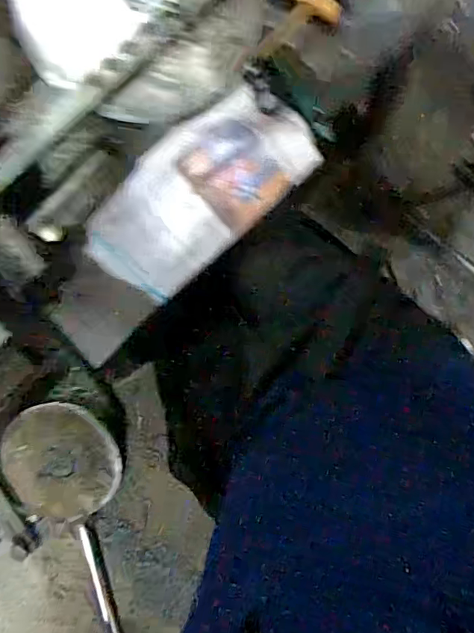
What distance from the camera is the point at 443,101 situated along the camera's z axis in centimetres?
57.7

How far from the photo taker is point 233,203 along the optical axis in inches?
20.90

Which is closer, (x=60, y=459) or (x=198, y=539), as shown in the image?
(x=60, y=459)

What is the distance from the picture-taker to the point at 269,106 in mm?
534

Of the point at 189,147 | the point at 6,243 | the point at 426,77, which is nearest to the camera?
the point at 6,243

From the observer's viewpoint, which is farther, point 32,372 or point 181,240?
point 181,240

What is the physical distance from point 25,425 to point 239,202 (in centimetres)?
29.2

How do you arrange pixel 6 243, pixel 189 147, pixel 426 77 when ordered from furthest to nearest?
1. pixel 426 77
2. pixel 189 147
3. pixel 6 243

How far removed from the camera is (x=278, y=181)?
53.5 centimetres

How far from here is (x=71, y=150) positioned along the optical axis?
0.429 metres

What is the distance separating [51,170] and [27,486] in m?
0.262

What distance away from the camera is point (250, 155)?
51.6cm

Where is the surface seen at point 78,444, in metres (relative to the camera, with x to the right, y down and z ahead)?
(-0.131, 0.107, 0.427)

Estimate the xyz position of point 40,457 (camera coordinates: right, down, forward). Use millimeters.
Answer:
(-163, 118, 428)

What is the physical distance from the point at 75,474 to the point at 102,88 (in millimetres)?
308

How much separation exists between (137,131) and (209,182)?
9.9 cm

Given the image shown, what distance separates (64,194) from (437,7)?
1.398ft

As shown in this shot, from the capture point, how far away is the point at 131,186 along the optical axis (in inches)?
20.53

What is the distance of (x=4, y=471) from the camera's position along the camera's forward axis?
429mm

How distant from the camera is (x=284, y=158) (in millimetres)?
525

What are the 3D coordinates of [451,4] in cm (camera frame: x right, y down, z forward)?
(22.3, -32.3, 54.4)

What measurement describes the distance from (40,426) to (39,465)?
1.37 inches

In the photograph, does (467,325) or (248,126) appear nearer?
(248,126)
